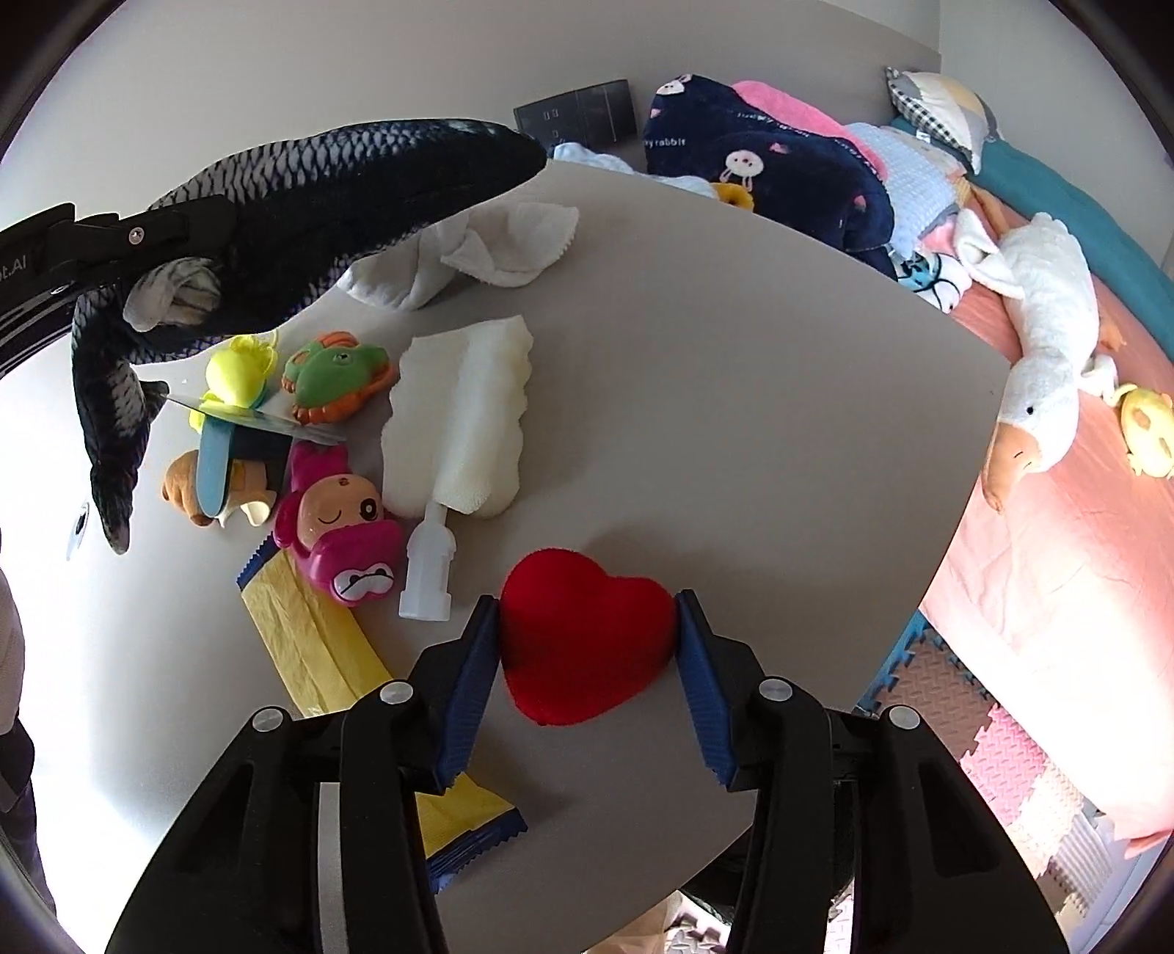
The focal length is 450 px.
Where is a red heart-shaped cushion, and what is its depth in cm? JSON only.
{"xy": [588, 637], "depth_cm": 10.5}
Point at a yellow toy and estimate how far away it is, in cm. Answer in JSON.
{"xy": [238, 372], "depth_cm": 19.4}
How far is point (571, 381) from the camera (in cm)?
17.7
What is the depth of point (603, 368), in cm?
17.7
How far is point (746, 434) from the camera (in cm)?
15.3
